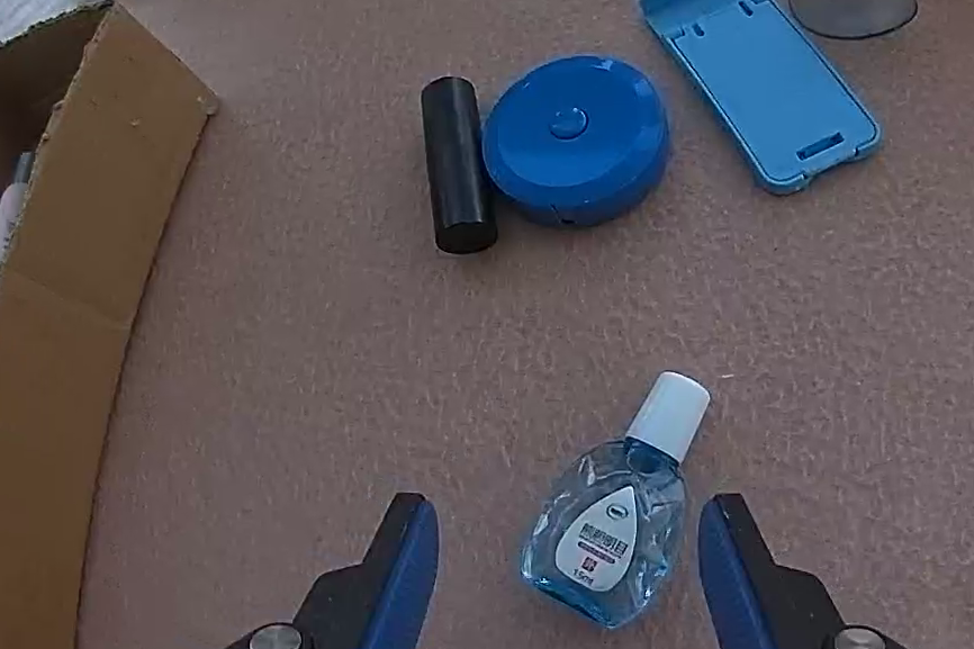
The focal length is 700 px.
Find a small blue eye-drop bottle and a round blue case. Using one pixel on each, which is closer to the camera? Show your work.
Small blue eye-drop bottle: at (614, 524), depth ≈ 13.9 cm
Round blue case: at (577, 138), depth ≈ 17.6 cm
Compare the depths: 13.9 < 17.6
Closer to the camera: small blue eye-drop bottle
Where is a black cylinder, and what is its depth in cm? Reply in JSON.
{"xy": [459, 167], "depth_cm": 18.1}
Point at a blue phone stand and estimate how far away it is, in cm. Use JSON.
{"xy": [760, 74], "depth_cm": 17.9}
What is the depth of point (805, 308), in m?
0.160
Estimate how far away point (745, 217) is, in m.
0.171
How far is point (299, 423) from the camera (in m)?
0.186
